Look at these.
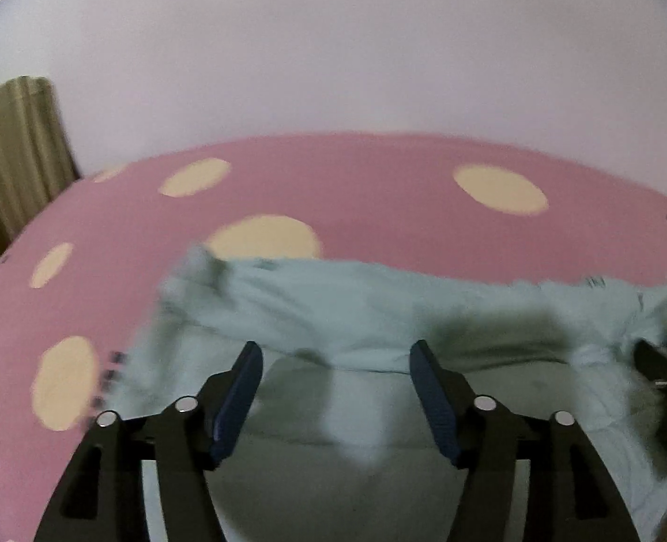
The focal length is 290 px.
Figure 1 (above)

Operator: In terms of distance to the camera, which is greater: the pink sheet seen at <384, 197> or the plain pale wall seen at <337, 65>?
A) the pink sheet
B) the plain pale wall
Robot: B
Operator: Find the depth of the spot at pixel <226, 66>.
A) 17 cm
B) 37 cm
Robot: B
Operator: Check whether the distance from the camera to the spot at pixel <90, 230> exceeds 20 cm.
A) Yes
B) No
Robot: A
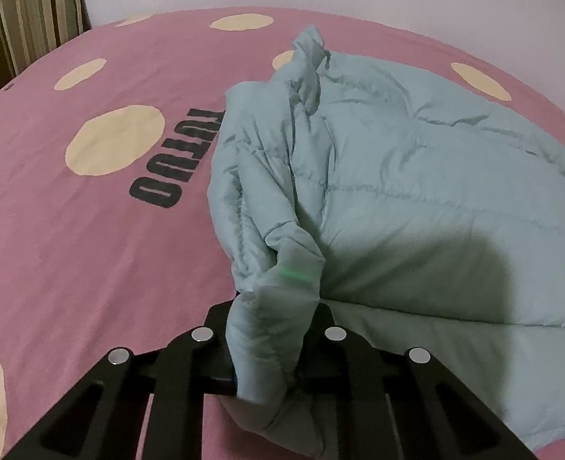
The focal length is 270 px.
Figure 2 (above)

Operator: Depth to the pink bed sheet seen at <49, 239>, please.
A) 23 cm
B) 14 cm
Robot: B
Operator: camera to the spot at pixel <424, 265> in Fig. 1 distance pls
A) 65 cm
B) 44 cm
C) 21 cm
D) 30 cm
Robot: C
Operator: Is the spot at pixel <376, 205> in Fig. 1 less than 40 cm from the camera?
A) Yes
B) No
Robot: A
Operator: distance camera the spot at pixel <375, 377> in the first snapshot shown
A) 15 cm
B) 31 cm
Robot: A
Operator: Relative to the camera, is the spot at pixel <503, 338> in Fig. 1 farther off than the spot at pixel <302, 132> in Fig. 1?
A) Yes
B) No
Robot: B
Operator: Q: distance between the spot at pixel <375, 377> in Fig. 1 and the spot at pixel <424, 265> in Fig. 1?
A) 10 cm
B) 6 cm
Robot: A
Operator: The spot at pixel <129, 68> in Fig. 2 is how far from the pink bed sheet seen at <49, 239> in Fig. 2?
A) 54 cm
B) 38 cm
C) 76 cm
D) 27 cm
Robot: D
